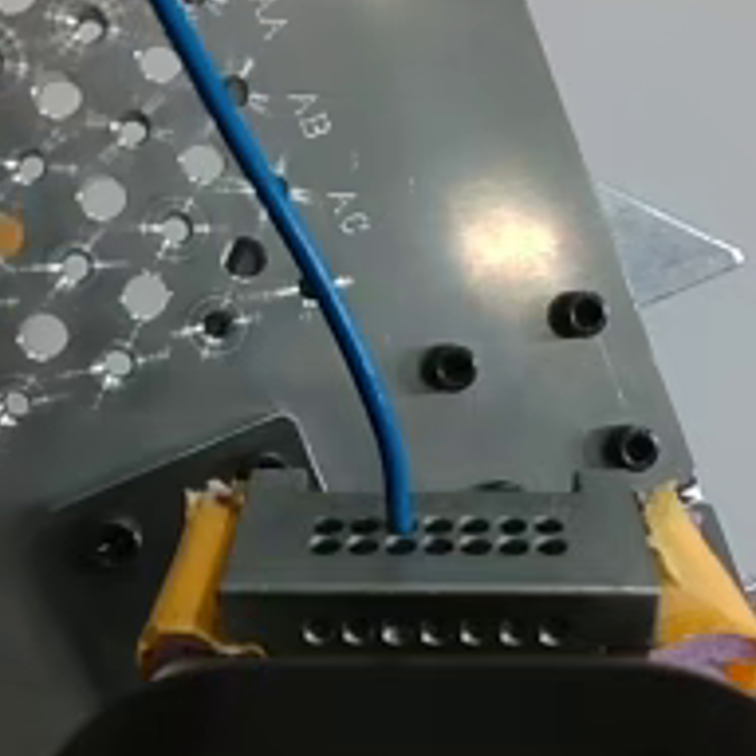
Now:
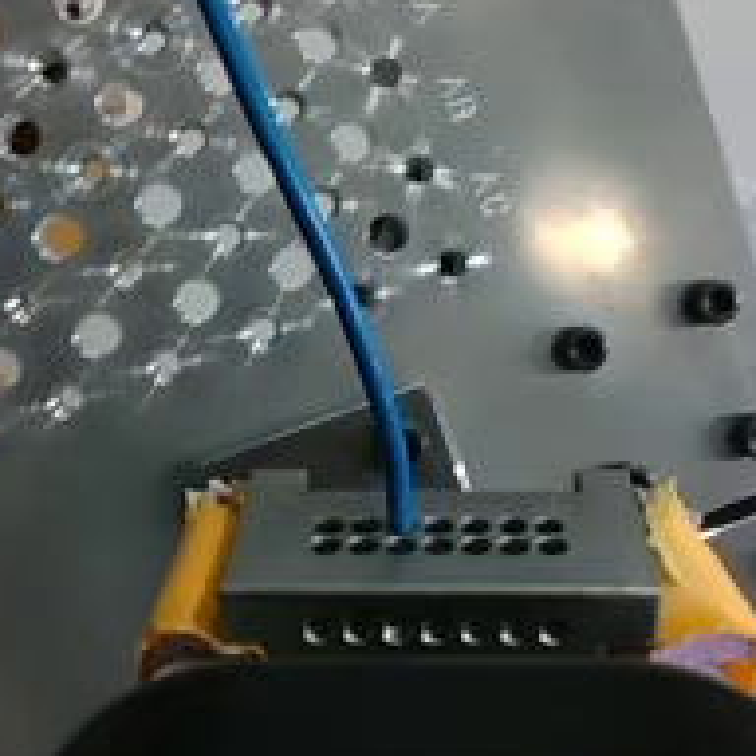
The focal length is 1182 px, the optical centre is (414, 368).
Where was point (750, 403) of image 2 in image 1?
[622, 415]
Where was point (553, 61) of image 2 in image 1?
[407, 75]
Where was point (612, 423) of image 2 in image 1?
[485, 441]
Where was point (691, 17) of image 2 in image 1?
[550, 28]
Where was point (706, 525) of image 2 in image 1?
hidden
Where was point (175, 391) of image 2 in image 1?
[23, 431]
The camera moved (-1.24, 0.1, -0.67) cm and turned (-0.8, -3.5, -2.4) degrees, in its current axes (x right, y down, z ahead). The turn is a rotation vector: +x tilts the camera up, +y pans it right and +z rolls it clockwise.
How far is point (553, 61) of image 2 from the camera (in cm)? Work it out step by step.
Same point in image 1: (407, 75)
Lens distortion: small
Without the rotation = (407, 75) rotated by (0.8, 3.5, 2.4) degrees = (492, 58)
Disparity in x = 492 - 553 = -61 px
Pixels from centre = 492 - 414 = 78 px
Depth = (focal length * move right - pixels from centre * move ahead) / disparity = (1182 * (-1.24) - 78 * (-0.67)) / (-61) = (-1465.68 - (-52.26)) / (-61) = -1413.42 / (-61) = 23.2 cm
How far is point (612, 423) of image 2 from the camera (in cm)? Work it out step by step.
Same point in image 1: (485, 441)
Lens distortion: small
Without the rotation = (485, 441) rotated by (0.8, 3.5, 2.4) degrees = (555, 429)
Disparity in x = 555 - 612 = -57 px
Pixels from centre = 555 - 414 = 141 px
Depth = (focal length * move right - pixels from centre * move ahead) / disparity = (1182 * (-1.24) - 141 * (-0.67)) / (-57) = (-1465.68 - (-94.47)) / (-57) = -1371.21 / (-57) = 24.1 cm
